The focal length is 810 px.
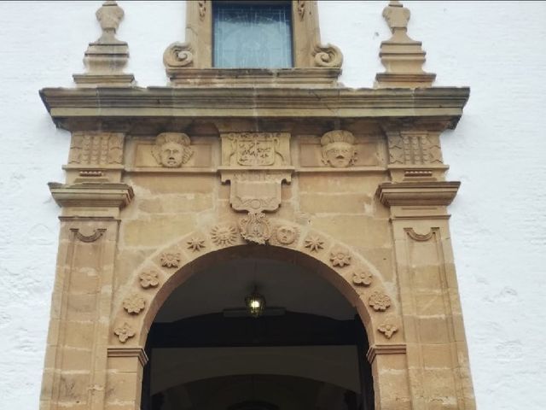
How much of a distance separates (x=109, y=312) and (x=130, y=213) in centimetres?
82

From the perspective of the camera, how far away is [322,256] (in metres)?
6.04

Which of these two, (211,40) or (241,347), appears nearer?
(211,40)

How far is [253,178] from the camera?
631cm

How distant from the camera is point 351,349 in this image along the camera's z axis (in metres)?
8.70

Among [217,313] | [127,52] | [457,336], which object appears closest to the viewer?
[457,336]

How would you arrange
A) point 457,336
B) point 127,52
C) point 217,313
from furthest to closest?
point 217,313, point 127,52, point 457,336

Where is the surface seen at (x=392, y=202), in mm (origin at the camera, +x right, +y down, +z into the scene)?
(907, -23, 6184)

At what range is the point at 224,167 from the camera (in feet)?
20.7

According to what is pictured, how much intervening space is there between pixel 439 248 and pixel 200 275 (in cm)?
253

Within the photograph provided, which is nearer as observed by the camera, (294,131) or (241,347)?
(294,131)

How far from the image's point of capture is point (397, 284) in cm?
594

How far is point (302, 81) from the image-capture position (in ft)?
22.0

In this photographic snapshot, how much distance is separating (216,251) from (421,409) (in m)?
1.85

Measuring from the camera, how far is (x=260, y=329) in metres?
8.47

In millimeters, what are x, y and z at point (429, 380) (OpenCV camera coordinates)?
(1081, 1211, 5605)

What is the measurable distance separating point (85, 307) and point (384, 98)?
2.79 m

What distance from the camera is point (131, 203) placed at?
20.4 ft

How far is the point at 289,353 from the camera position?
29.3 feet

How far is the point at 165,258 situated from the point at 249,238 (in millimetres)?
633

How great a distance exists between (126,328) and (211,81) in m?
2.17

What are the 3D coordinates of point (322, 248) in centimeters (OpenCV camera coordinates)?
(37, 33, 606)
